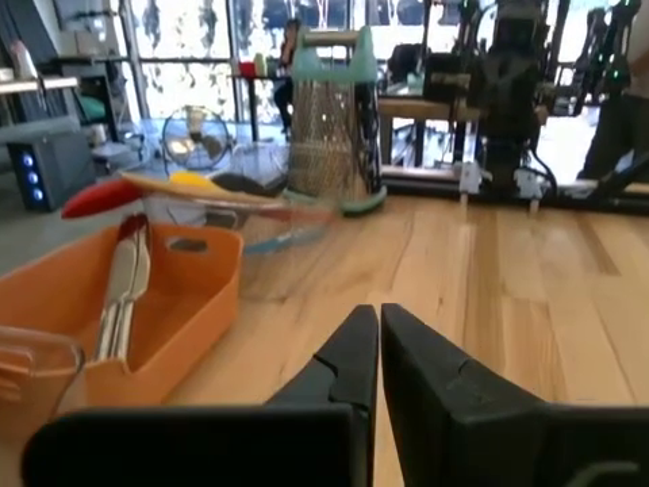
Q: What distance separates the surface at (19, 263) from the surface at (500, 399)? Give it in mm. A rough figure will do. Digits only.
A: 2884
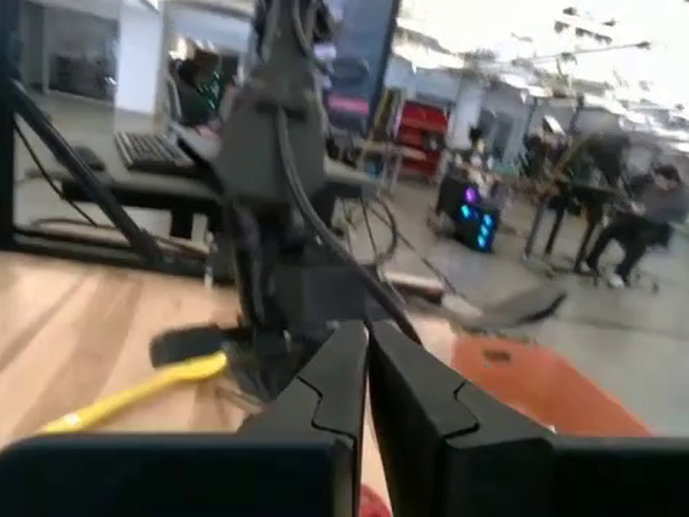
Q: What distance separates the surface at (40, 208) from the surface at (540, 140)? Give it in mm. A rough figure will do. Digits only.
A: 5287
